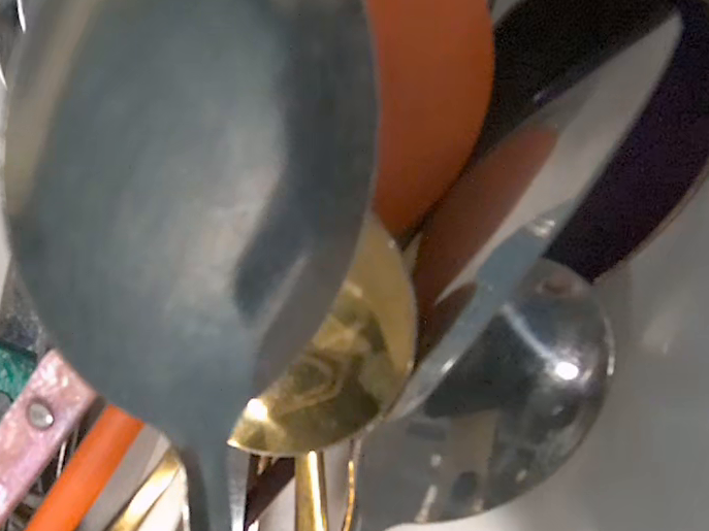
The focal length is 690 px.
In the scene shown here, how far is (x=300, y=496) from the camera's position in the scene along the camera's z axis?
0.132 meters

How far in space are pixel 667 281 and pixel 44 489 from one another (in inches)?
5.06

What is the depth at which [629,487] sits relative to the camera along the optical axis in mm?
140

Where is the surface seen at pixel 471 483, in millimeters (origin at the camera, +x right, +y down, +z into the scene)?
(20, 37, 128)

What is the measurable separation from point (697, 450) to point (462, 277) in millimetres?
61

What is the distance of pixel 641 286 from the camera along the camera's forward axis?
0.138 m

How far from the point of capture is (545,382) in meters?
0.123

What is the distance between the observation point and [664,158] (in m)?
0.125

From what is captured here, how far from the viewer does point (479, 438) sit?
125mm

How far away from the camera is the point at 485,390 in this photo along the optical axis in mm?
122

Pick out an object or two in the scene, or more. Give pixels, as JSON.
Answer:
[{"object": "silver spoon", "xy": [190, 135]}]

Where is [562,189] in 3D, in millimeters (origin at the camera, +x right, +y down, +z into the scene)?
(28, -9, 111)

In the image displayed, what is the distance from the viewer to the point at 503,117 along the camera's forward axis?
0.404 ft
